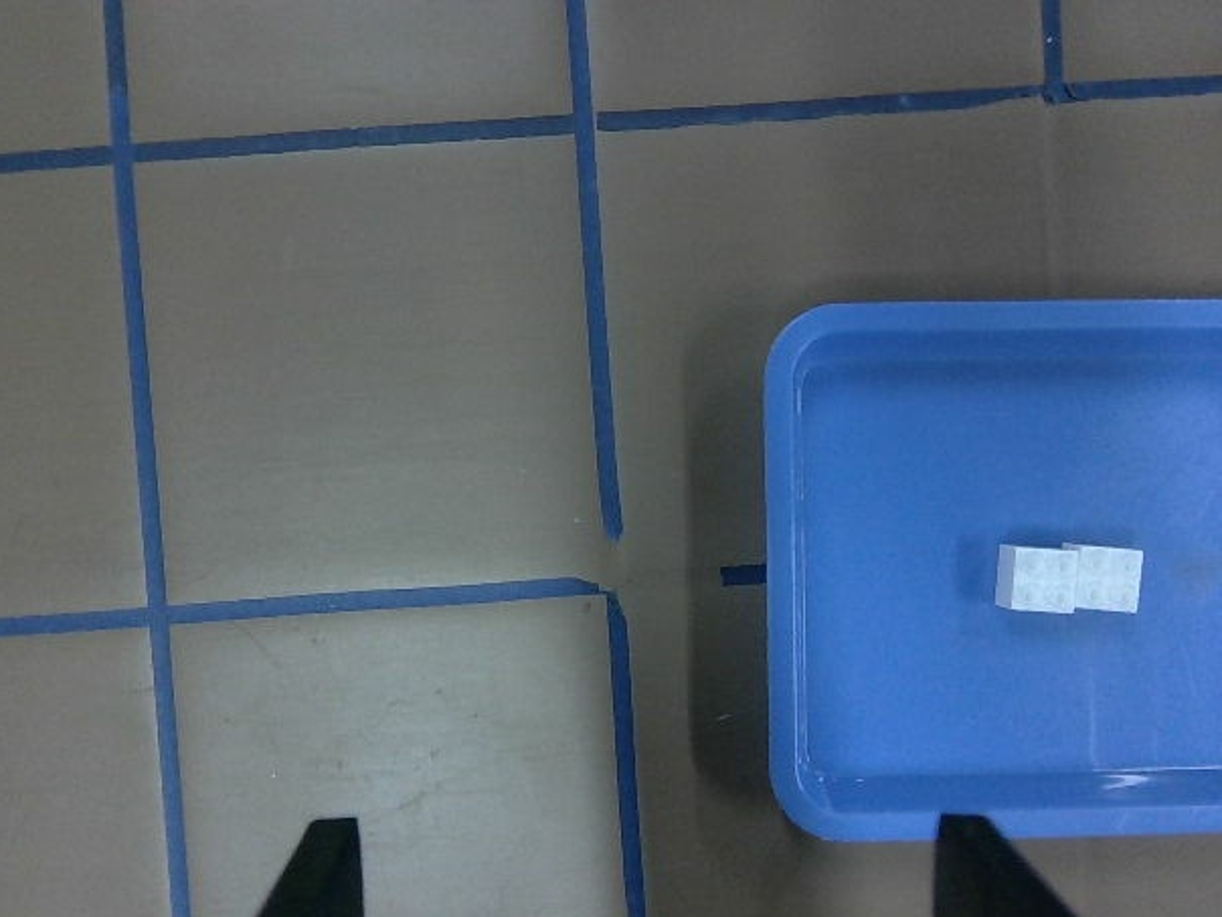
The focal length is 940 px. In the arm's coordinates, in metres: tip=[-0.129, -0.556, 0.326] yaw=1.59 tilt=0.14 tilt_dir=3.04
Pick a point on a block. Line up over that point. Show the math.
Block: pixel (1034, 577)
Going straight down, the gripper lands at: (600, 613)
Error right in the picture ≈ 0.218 m
Error up in the picture ≈ 0.015 m
Picture right, in the arm's axes = (cos(yaw), sin(yaw)) = (cos(1.59), sin(1.59)) = (-0.019, 1.000)
Picture up, in the arm's axes = (-sin(yaw), cos(yaw)) = (-1.000, -0.019)
Move = error right * picture right + error up * picture up = 0.218 * (-0.019, 1.000) + 0.015 * (-1.000, -0.019) = (-0.019, 0.218) m
New position = tip + move = (-0.129, -0.556) + (-0.019, 0.218) = (-0.148, -0.338) m
Length of the move = sqrt((-0.019)^2 + 0.218^2) = 0.219 m
Lined up to begin with (within 0.02 m)? 0.219 >= 0.02, so no
